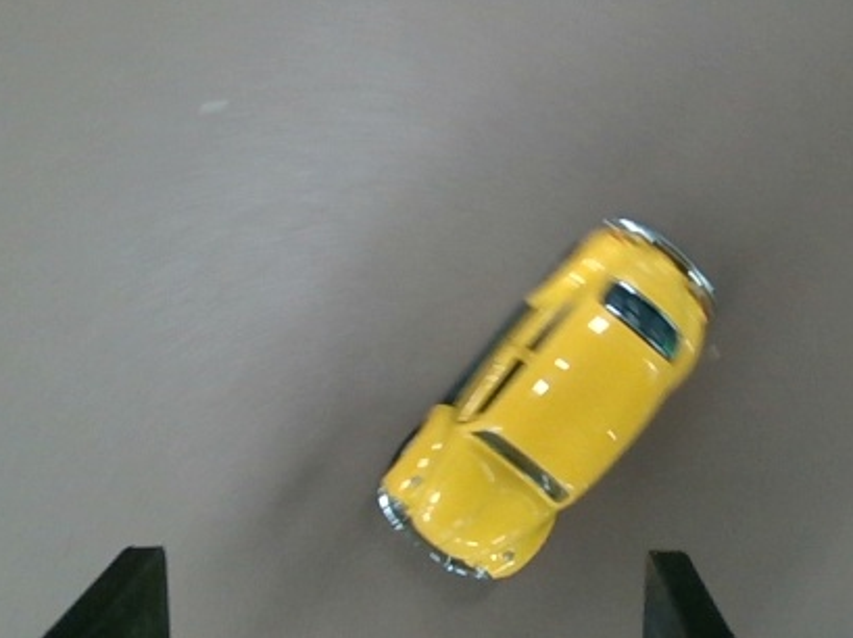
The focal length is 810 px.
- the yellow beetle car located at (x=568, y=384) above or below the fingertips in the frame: above
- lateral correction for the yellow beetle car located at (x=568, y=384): right 3.8 cm
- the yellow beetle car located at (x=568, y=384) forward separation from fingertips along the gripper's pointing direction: 4.5 cm
